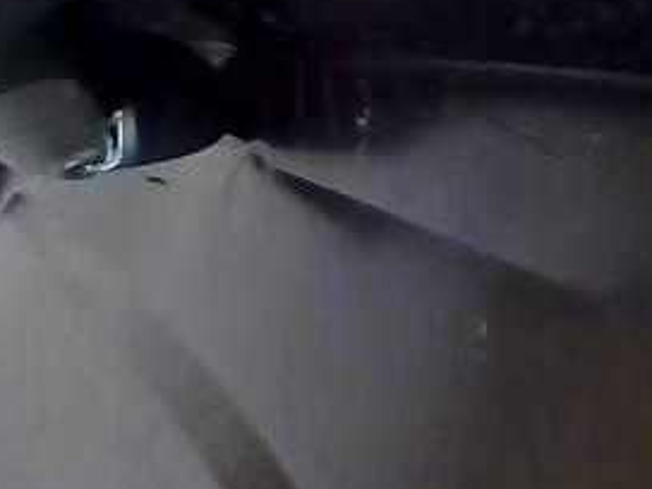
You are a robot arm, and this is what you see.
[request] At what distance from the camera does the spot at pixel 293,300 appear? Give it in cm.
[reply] I'd say 12.8 cm.
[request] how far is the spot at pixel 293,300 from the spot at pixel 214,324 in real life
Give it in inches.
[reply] Just about 0.8 in.
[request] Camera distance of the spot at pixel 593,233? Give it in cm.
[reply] 8.8 cm or so.
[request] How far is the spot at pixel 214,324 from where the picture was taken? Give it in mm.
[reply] Estimated at 143 mm.
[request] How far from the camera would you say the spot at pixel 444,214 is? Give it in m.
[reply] 0.105 m or so.
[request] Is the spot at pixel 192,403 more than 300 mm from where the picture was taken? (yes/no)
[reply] no
